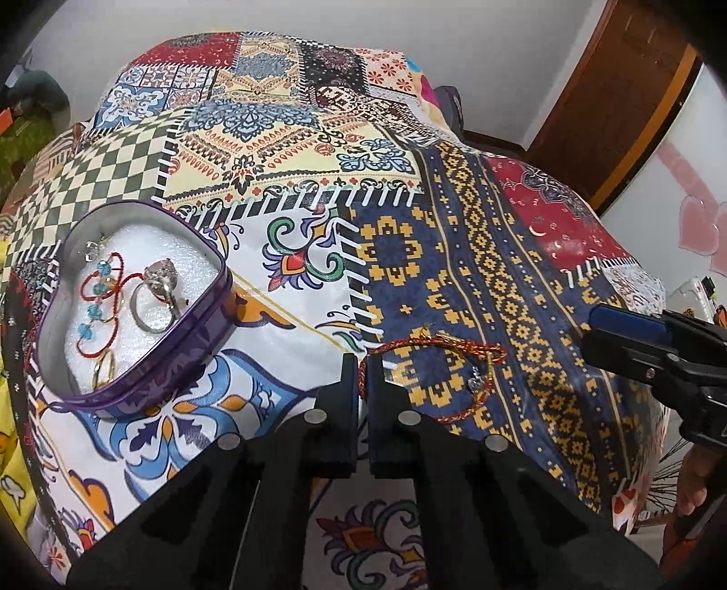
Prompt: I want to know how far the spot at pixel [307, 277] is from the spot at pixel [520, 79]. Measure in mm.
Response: About 2020 mm.

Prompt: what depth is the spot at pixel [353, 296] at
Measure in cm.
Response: About 15 cm.

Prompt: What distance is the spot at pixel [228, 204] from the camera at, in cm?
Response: About 14 cm.

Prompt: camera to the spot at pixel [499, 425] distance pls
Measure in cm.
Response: About 13 cm.

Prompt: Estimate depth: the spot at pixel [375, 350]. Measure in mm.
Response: About 130 mm.

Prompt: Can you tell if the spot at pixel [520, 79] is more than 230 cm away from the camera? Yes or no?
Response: No.

